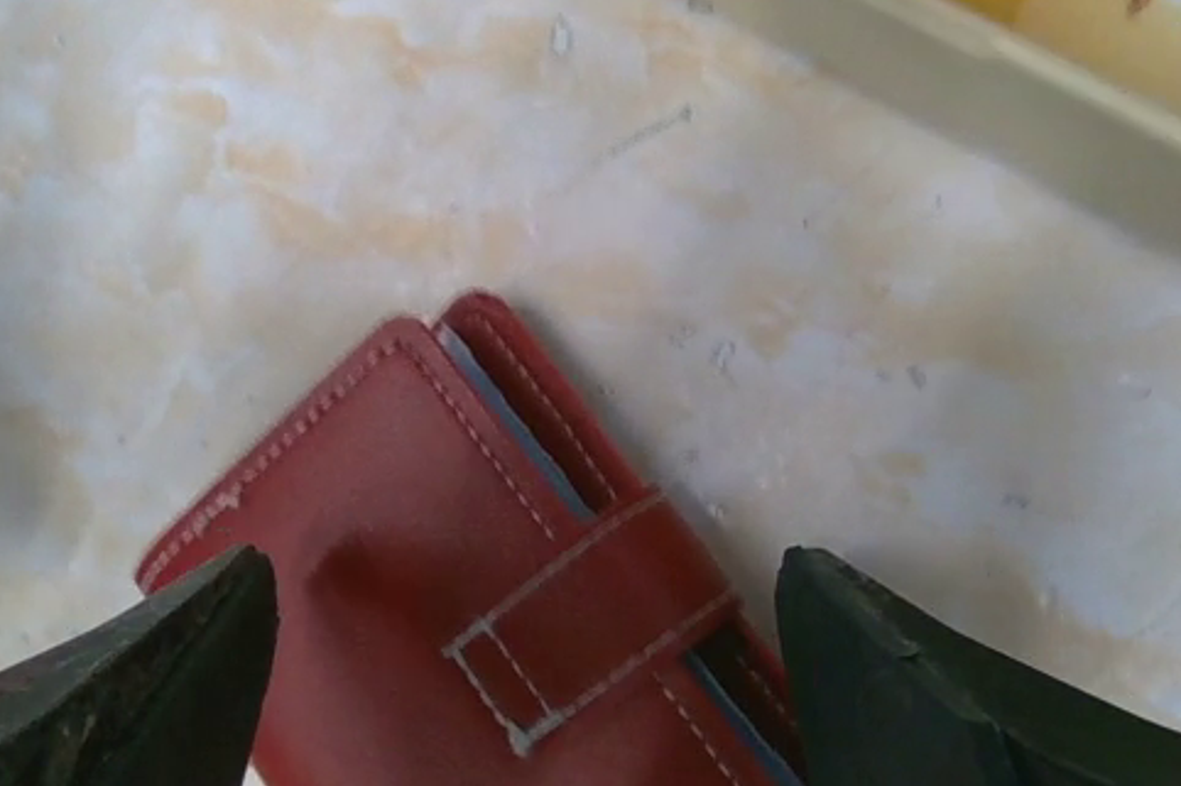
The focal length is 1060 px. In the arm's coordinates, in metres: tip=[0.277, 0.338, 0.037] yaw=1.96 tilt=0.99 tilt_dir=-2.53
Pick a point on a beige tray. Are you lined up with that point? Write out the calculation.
Beige tray: at (1037, 121)
Spot straight below the gripper: (531, 566)
Offset right in the picture ≈ 0.066 m
Offset up in the picture ≈ 0.053 m
Picture right, in the arm's axes = (cos(yaw), sin(yaw)) = (cos(1.96), sin(1.96)) = (-0.379, 0.925)
Picture up, in the arm's axes = (-sin(yaw), cos(yaw)) = (-0.925, -0.379)
Move = offset right * picture right + offset up * picture up = 0.066 * (-0.379, 0.925) + 0.053 * (-0.925, -0.379) = (-0.074, 0.041) m
Goal = tip + move = (0.277, 0.338) + (-0.074, 0.041) = (0.203, 0.379) m
Length of the move = sqrt((-0.074)^2 + 0.041^2) = 0.085 m
Lined up (within 0.02 m)? 0.085 >= 0.02, so no
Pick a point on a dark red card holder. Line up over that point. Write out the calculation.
Dark red card holder: at (501, 784)
Spot straight below the gripper: (531, 566)
Offset right in the picture ≈ -0.004 m
Offset up in the picture ≈ -0.031 m
Picture right, in the arm's axes = (cos(yaw), sin(yaw)) = (cos(1.96), sin(1.96)) = (-0.379, 0.925)
Picture up, in the arm's axes = (-sin(yaw), cos(yaw)) = (-0.925, -0.379)
Move = offset right * picture right + offset up * picture up = -0.004 * (-0.379, 0.925) + (-0.031) * (-0.925, -0.379) = (0.030, 0.008) m
Goal = tip + move = (0.277, 0.338) + (0.030, 0.008) = (0.307, 0.346) m
Length of the move = sqrt(0.030^2 + 0.008^2) = 0.031 m
Already lined up (within 0.02 m)? 0.031 >= 0.02, so no
